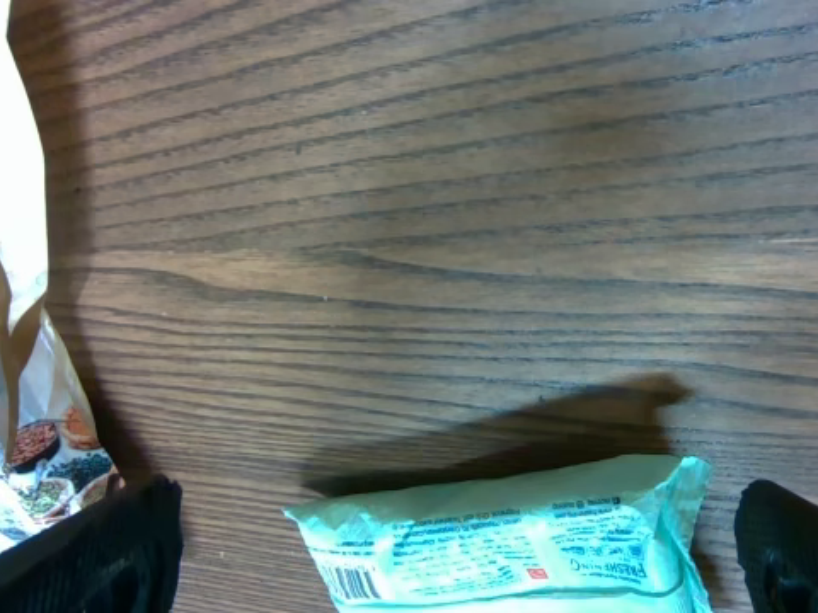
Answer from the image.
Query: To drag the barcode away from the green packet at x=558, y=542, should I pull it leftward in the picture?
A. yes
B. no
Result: A
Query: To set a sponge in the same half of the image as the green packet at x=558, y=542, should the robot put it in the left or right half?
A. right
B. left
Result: A
